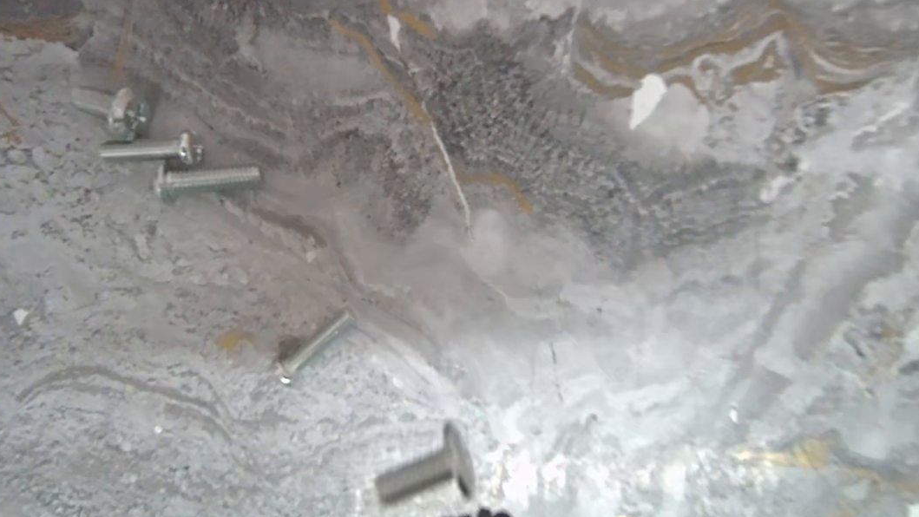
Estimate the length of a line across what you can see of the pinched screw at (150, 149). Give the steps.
Actual size ≈ 2.3 cm
Edge pixels: (99, 149), (202, 149)
Size in pixels = 202 - 99 = 103 px
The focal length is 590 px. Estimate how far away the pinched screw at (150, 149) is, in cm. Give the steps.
Depth = focal length × actual size / size in pixels = 590 × 2.3 / 103 = 13.2 cm
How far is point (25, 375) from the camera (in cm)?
14.2
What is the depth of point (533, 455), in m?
0.15
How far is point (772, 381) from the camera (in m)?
0.15
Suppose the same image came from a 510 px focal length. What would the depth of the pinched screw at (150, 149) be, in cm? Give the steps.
Depth = focal length × actual size / size in pixels = 510 × 2.3 / 103 = 11.4 cm
